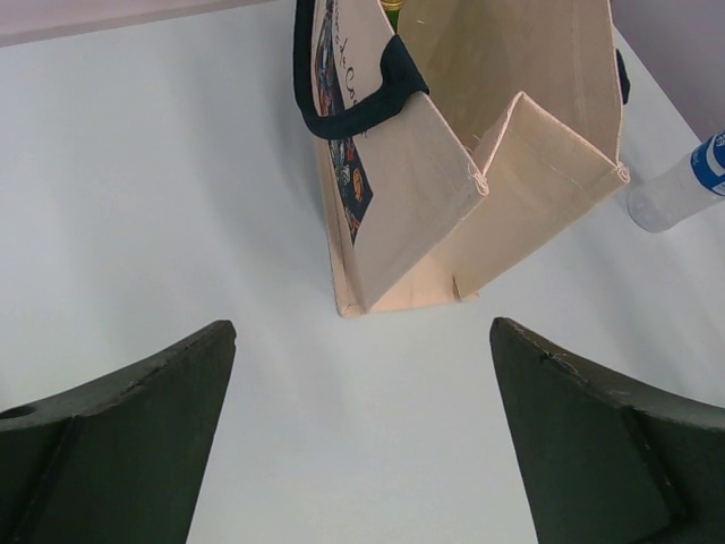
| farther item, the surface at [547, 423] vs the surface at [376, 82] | The surface at [376, 82]. |
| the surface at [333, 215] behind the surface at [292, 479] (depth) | 8.6 cm. |
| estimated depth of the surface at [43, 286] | 38.2 cm. |
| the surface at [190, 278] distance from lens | 41.2 cm. |
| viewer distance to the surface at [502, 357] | 13.6 cm. |
